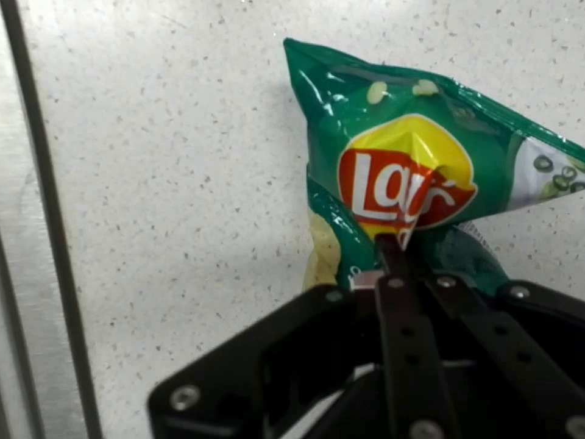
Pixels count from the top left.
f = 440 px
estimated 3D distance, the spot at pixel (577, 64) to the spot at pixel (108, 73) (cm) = 23.3
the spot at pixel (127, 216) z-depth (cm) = 23.0
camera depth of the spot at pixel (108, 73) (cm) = 21.6
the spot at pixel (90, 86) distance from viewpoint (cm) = 21.7
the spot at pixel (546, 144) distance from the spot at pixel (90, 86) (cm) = 19.8
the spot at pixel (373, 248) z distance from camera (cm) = 15.7
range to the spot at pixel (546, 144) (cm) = 14.1
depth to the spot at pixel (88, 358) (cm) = 24.5
